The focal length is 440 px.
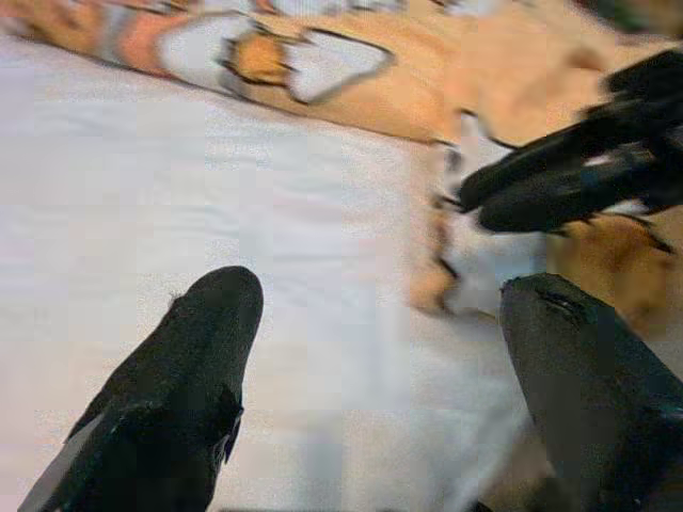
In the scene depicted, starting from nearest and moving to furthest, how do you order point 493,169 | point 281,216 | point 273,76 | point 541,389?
point 541,389 < point 493,169 < point 281,216 < point 273,76

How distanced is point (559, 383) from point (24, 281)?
0.36m

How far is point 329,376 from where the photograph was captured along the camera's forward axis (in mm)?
276

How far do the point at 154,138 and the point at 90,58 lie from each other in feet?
0.63

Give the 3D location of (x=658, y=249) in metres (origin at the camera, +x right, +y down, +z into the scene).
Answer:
(0.251, -0.008, 0.351)

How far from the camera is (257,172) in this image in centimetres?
38.8

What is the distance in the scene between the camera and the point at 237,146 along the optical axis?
0.41m

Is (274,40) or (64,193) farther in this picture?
(274,40)

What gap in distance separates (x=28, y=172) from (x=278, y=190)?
229 mm

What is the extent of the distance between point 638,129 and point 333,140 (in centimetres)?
27.1

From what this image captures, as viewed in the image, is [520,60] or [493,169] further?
[520,60]

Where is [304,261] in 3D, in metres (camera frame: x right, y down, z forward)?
(-0.031, 0.002, 0.327)

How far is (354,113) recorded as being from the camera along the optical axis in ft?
1.39

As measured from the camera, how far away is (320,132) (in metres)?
0.42

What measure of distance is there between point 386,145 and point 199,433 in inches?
14.57

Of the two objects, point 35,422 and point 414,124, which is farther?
point 414,124

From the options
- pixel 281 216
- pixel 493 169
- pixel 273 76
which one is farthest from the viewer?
pixel 273 76

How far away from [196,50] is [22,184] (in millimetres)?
214

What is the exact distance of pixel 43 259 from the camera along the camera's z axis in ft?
1.07

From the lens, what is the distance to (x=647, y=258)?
0.35 metres

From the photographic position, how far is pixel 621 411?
63 millimetres

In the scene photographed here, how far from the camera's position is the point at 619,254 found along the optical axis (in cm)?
33.9

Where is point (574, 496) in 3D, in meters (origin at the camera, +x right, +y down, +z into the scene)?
(0.038, 0.040, 0.074)
